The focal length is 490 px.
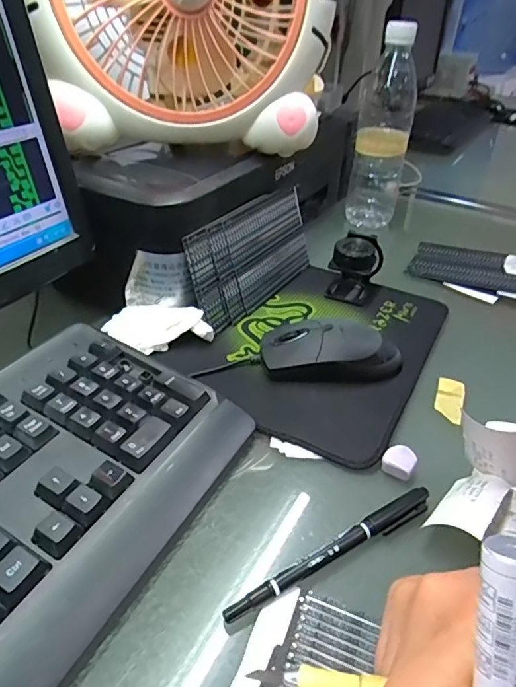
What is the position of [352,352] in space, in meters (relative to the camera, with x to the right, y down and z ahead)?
(0.073, 0.007, 0.376)

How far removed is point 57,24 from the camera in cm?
35.8

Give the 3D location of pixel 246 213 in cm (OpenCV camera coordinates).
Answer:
(-1.1, -12.0, 45.1)

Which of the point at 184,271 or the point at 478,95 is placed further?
the point at 478,95

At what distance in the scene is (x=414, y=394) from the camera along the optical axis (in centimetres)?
38.9

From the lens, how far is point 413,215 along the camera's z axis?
836mm

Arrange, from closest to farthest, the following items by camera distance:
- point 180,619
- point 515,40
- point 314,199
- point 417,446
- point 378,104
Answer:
1. point 180,619
2. point 417,446
3. point 378,104
4. point 314,199
5. point 515,40

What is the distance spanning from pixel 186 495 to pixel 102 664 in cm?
9.0

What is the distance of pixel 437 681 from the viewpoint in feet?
0.48

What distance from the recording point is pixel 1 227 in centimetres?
33.2

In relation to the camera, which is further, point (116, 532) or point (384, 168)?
point (384, 168)

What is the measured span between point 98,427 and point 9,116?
0.21 m

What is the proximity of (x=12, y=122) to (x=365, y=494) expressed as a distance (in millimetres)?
332

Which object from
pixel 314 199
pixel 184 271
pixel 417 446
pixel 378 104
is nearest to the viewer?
pixel 417 446

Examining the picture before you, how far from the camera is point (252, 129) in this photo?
441mm

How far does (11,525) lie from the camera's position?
247 mm

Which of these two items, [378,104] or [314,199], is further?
[314,199]

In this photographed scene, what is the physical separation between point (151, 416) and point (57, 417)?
56 mm

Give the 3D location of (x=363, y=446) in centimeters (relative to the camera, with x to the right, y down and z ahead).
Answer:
(7.2, 7.1, 33.3)

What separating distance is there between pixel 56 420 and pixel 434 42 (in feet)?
4.38

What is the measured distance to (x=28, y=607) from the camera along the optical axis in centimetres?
22.2

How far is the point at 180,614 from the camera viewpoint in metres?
0.24

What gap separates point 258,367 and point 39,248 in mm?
188
